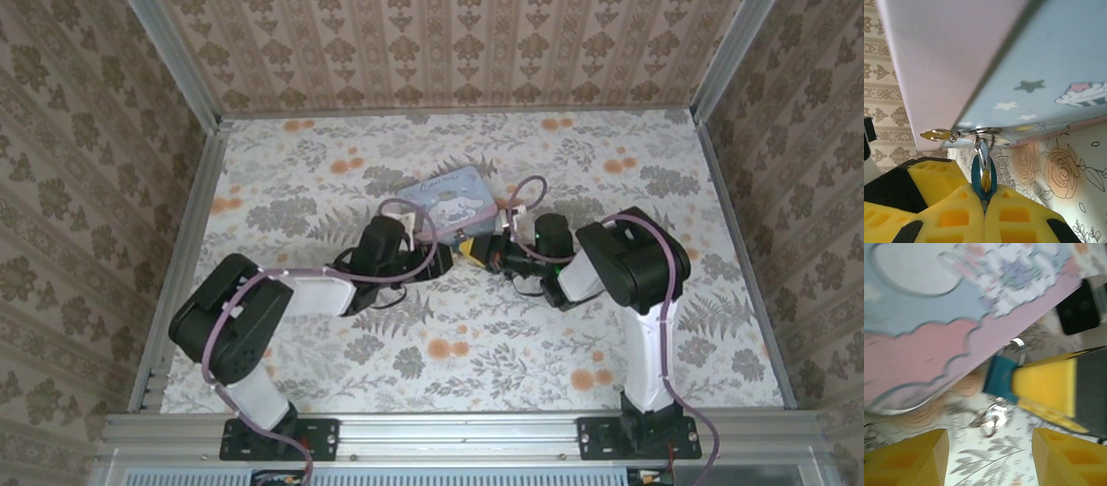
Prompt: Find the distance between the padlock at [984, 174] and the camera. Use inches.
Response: Approx. 3 inches.

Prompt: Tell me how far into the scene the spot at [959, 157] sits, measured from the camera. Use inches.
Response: Approx. 17 inches.

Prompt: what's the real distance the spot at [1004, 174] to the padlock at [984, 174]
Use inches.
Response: Approx. 4 inches.

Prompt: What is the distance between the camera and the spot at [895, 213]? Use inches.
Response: Approx. 4 inches.

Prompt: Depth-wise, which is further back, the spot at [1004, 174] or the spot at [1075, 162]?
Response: The spot at [1004, 174].

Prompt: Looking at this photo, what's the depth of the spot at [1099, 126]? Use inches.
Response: Approx. 3 inches.

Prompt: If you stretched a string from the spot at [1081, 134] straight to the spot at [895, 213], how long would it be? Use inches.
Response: Approx. 4 inches.

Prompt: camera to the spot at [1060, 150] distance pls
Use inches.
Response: Approx. 4 inches.

